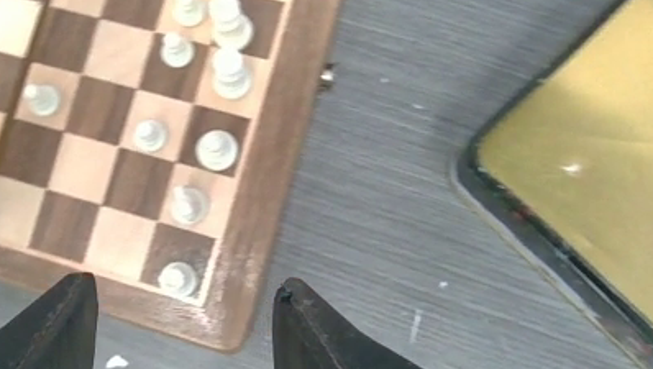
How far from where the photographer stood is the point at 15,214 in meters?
0.34

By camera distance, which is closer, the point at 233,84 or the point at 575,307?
the point at 233,84

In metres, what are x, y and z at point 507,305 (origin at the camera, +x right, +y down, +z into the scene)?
(0.086, 0.060, 0.368)

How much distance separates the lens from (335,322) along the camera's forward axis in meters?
0.12

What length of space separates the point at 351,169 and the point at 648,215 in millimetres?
142

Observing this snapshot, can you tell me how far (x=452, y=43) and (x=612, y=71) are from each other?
0.255ft

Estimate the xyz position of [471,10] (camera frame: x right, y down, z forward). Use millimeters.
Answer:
(72, -89, 387)

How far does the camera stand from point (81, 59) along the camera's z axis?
348mm

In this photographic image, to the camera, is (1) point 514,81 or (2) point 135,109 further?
(1) point 514,81

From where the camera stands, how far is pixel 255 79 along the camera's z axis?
35.2 centimetres

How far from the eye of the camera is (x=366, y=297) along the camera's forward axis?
14.38 inches

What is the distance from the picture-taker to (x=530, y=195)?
1.219 feet

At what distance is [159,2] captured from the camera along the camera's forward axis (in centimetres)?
35.4

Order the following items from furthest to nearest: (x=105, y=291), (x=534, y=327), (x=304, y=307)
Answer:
1. (x=534, y=327)
2. (x=105, y=291)
3. (x=304, y=307)

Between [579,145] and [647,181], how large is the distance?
3.5cm

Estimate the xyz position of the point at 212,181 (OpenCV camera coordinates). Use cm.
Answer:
(-5.6, -0.2, 34.4)

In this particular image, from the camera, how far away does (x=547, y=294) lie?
37.0 cm

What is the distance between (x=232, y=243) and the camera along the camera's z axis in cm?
34.1

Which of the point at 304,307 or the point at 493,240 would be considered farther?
the point at 493,240

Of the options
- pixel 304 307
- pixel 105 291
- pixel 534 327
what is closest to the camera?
pixel 304 307

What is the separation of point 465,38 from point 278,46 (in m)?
0.10

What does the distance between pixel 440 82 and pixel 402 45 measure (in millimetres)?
28

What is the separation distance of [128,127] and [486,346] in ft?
0.68
